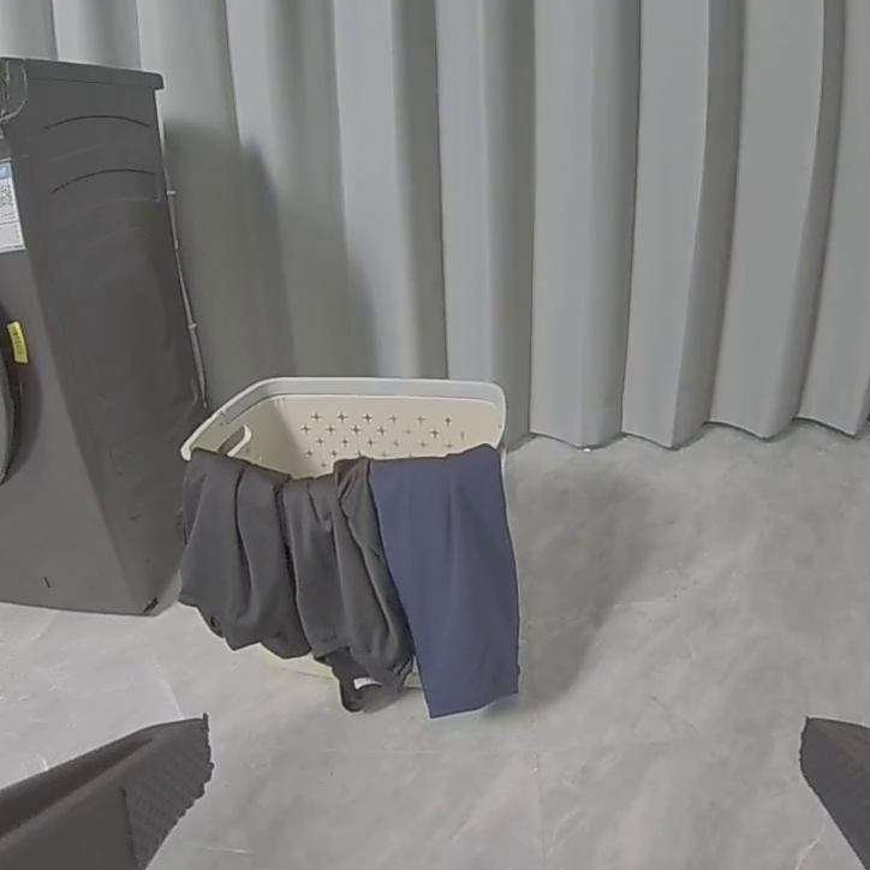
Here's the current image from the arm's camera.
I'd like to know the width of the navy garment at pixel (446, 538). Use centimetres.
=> I'd estimate 12.8 centimetres.
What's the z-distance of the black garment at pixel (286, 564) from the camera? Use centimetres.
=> Close to 65.4 centimetres.
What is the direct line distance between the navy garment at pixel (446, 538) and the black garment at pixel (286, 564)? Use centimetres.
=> Approximately 18.5 centimetres.
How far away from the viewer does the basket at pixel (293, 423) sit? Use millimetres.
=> It's roughly 914 millimetres from the lens.
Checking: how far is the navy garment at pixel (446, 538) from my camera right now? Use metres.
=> Around 0.618 metres.
